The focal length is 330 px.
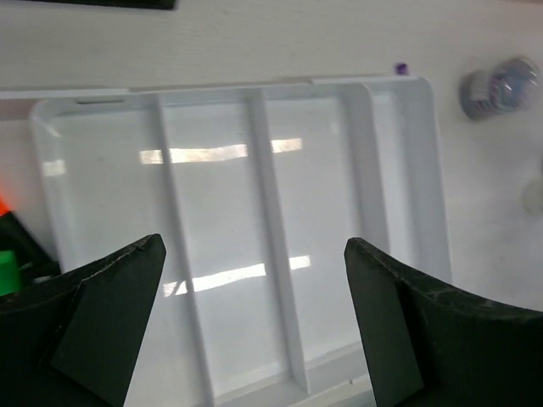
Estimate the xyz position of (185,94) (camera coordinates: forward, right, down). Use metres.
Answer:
(0.250, -0.060, -0.084)

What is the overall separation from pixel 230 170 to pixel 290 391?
0.662ft

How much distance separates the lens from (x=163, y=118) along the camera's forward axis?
267 mm

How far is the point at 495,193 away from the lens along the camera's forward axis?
1.382ft

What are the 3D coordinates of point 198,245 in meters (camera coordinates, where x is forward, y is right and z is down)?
(0.281, -0.056, 0.033)

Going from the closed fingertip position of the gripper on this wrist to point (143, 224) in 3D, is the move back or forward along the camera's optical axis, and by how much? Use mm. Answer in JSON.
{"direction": "forward", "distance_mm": 115}

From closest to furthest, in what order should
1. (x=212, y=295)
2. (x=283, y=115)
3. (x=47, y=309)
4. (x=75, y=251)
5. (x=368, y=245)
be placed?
(x=47, y=309), (x=368, y=245), (x=75, y=251), (x=212, y=295), (x=283, y=115)

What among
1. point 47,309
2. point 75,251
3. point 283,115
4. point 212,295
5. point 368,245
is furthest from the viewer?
point 283,115

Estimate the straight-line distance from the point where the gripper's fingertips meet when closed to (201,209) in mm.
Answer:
141

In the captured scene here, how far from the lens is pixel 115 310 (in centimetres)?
10.5

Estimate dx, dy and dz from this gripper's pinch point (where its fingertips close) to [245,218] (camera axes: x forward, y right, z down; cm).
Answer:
(14.6, -1.2, -0.7)

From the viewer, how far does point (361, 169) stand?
329 millimetres

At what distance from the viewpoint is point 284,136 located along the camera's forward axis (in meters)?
0.308

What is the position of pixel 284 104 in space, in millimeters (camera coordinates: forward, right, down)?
(306, 18, -94)

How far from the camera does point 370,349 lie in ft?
0.376

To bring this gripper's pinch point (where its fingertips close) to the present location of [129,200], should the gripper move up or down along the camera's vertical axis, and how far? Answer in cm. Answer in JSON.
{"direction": "up", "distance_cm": 2.2}

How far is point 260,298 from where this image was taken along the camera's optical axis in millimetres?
302

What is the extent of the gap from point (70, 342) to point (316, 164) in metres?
0.268

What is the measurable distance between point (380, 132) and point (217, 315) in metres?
0.244

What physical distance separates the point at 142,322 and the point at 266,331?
19.6 centimetres

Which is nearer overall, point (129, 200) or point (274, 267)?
point (129, 200)

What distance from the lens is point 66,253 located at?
24.3 centimetres

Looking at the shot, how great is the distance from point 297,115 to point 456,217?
23.8 centimetres

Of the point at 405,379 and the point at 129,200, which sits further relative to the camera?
the point at 129,200

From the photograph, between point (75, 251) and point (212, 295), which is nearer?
point (75, 251)

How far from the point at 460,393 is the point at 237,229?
0.236 metres

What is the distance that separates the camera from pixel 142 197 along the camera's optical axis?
0.867 ft
